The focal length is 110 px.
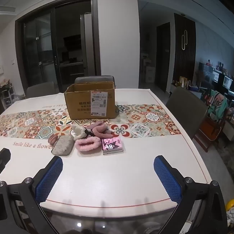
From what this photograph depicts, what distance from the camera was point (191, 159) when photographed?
1.093 ft

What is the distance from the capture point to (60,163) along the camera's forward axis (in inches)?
3.58

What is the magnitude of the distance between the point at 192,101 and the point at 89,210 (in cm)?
68.8

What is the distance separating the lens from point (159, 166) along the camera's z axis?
0.303 feet

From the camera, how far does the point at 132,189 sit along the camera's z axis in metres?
0.26

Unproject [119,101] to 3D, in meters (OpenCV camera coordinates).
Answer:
(0.015, -0.101, 0.719)

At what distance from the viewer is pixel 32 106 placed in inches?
27.96

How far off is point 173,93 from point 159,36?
3164 millimetres

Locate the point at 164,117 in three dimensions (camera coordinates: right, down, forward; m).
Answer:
(0.256, 0.001, 0.564)

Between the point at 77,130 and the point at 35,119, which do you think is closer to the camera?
the point at 77,130

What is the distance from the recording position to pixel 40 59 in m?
1.42

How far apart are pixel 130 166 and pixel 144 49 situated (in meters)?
4.29

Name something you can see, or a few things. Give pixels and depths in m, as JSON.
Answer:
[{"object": "grey pouch", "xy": [63, 145], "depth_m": 0.373}, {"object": "small brown-pink scrunchie", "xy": [53, 139], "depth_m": 0.392}, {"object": "table", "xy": [106, 180], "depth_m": 0.286}, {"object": "open cardboard box", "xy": [91, 102], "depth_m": 0.490}, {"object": "pink cartoon tissue pack", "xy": [112, 146], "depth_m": 0.366}]

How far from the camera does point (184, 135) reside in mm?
442

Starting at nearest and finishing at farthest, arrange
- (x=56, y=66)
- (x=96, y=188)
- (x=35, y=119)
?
(x=96, y=188) → (x=35, y=119) → (x=56, y=66)

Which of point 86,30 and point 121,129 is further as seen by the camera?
point 86,30

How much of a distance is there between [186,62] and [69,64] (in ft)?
11.43

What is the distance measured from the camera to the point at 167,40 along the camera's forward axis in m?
2.24
